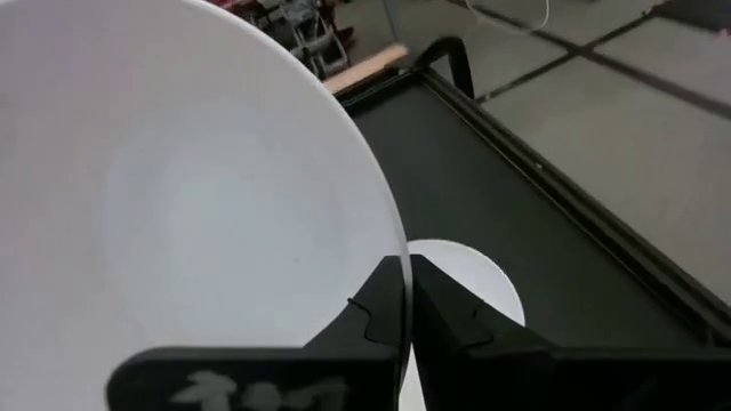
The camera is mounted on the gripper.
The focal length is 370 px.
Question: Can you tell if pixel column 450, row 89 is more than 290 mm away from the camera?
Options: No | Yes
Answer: Yes

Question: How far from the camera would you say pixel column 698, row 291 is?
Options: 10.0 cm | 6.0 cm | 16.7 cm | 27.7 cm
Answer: 27.7 cm

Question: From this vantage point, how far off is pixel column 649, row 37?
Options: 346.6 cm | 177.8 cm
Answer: 177.8 cm

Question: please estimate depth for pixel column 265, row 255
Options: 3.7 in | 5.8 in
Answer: 5.8 in

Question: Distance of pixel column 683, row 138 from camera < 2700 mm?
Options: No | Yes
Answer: Yes

